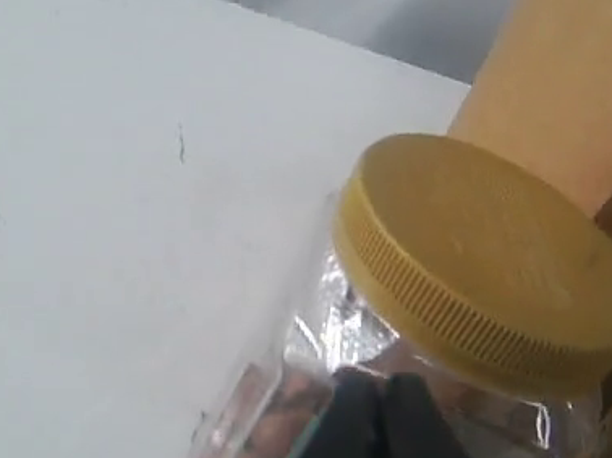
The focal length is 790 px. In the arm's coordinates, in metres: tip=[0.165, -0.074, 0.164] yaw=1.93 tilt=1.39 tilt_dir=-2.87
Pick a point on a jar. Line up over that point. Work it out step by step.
Jar: pixel (403, 351)
Spot straight below the gripper: below the image
Offset right in the image ≈ 0.024 m
Offset up in the image ≈ 0.065 m
Image right, in the arm's axes = (cos(yaw), sin(yaw)) = (cos(1.93), sin(1.93)) = (-0.352, 0.936)
Image up, in the arm's axes = (-sin(yaw), cos(yaw)) = (-0.936, -0.352)
Move = offset right × image right + offset up × image up = 0.024 × (-0.352, 0.936) + 0.065 × (-0.936, -0.352) = (-0.069, 0.000) m
Target = tip + move = (0.165, -0.074) + (-0.069, 0.000) = (0.096, -0.074) m
Distance to move = √((-0.069)² + 0.000²) = 0.069 m
Lined up to begin with (within 0.02 m)? 0.069 ≥ 0.02, so no
